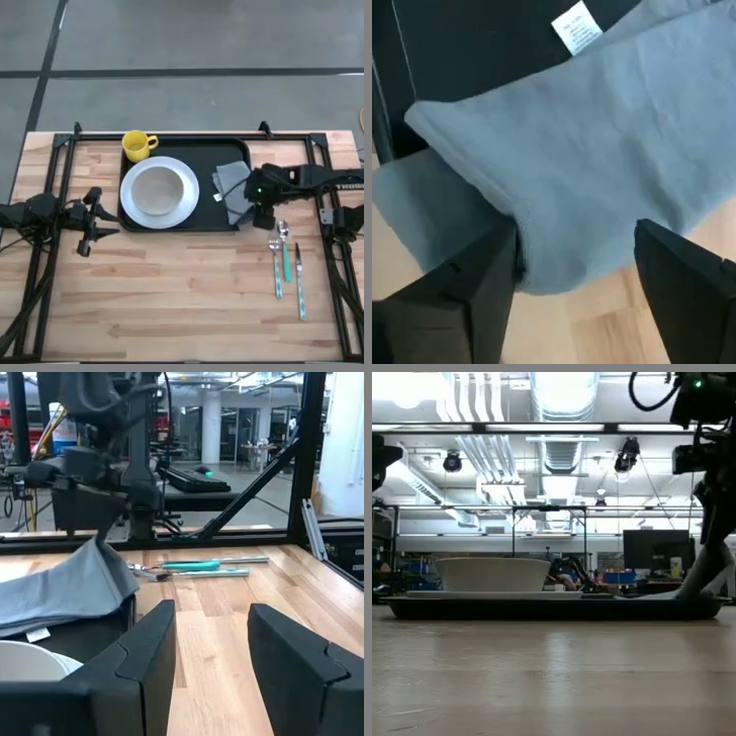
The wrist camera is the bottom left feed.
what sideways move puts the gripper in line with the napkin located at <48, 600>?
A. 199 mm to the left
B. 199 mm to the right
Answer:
A.
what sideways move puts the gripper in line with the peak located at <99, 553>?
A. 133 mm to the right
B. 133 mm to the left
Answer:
B.
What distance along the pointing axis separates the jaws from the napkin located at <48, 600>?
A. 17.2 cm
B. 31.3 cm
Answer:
B.
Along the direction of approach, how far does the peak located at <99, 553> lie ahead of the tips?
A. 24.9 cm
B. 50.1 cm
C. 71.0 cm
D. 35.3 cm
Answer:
D.
